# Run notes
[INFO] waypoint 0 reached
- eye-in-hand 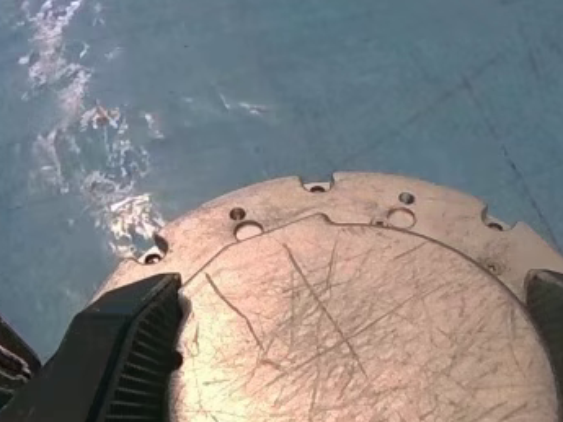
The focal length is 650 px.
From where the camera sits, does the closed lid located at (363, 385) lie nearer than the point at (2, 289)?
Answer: yes
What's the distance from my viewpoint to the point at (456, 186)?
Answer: 17.2 cm
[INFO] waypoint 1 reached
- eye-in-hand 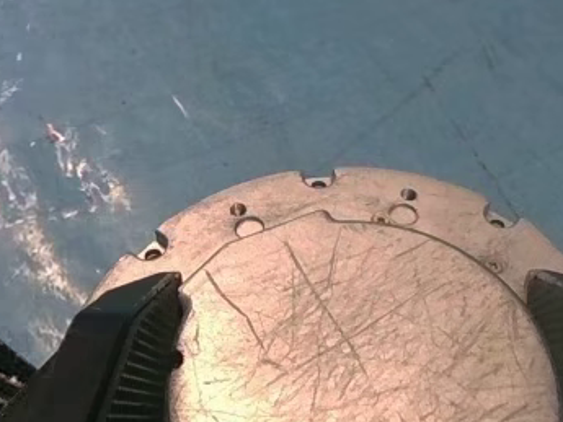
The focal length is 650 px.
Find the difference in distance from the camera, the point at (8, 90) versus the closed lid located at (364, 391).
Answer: 9.6 cm
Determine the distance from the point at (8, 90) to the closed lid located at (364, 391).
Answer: 14.5 cm
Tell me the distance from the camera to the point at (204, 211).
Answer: 12.1 cm
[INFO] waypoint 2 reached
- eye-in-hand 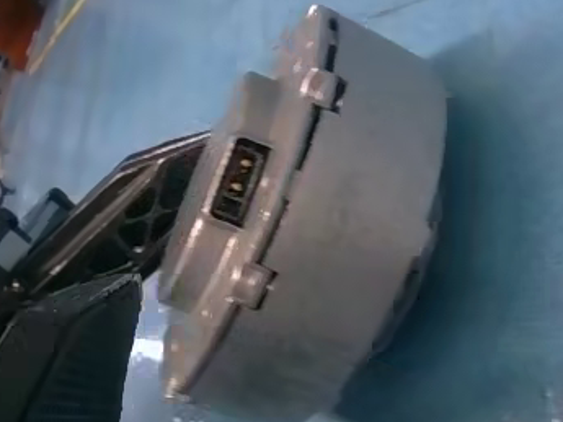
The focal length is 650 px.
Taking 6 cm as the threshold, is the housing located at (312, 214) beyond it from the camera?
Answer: yes
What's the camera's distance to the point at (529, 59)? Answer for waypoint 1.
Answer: 21.2 cm
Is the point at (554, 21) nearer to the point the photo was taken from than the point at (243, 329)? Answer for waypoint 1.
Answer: no
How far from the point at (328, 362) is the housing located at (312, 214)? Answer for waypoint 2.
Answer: 2.9 cm
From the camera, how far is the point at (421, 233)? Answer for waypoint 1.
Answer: 10.8 cm
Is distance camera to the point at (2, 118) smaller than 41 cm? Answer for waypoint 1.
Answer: yes
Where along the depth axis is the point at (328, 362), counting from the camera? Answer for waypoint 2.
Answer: 11.8 cm
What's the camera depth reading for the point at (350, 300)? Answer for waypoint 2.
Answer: 11.2 cm
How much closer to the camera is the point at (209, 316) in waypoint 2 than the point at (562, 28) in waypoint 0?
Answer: 9.9 cm
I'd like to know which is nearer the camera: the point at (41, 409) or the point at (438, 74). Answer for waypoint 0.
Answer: the point at (41, 409)
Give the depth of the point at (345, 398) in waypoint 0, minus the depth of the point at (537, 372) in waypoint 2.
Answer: -2.7 cm
